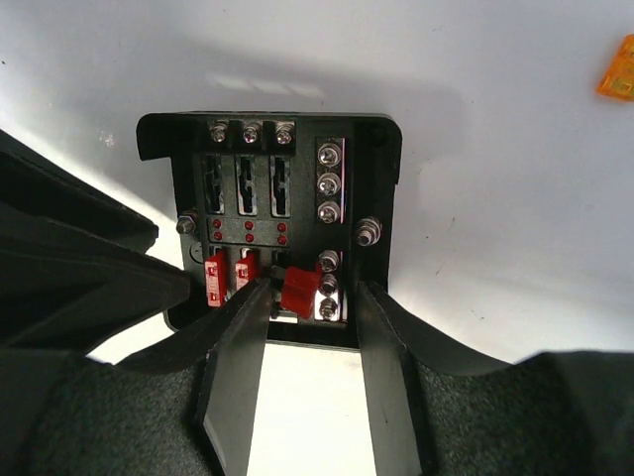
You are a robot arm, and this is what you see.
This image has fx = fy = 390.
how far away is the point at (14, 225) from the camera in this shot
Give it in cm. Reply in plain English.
From where the picture was taken, the point at (14, 225) is about 8.7cm away.
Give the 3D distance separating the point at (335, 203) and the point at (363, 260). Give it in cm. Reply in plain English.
In the real scene, the point at (335, 203) and the point at (363, 260) are separated by 2.6cm, point to point.
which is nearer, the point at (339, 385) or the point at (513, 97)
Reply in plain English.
Of the point at (339, 385) and the point at (513, 97), the lower depth value goes to the point at (513, 97).
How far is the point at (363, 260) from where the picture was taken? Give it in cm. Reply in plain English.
From the viewpoint of this photo, the point at (363, 260) is 14.8cm away.
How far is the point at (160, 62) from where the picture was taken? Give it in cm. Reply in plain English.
The point at (160, 62) lies at roughly 15.5cm from the camera.
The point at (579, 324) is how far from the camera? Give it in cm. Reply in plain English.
The estimated depth of the point at (579, 324) from the camera is 16.8cm.
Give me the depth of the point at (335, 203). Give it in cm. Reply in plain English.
Looking through the camera, the point at (335, 203) is about 13.7cm away.
